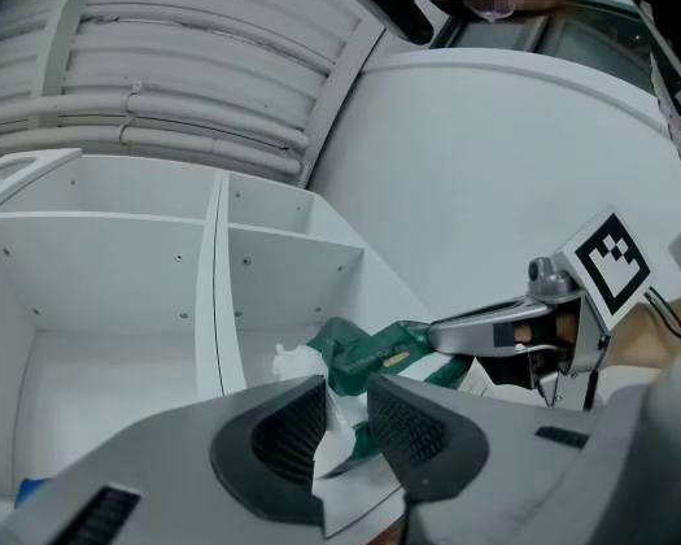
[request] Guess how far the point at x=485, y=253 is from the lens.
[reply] 49.8 centimetres.
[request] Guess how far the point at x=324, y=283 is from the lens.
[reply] 41.3 centimetres.
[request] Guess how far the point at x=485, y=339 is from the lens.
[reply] 11.6 centimetres.
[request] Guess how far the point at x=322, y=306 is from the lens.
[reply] 46.6 centimetres.
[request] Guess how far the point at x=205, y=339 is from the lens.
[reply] 12.7 centimetres.
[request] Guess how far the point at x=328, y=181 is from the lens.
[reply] 128.1 centimetres.
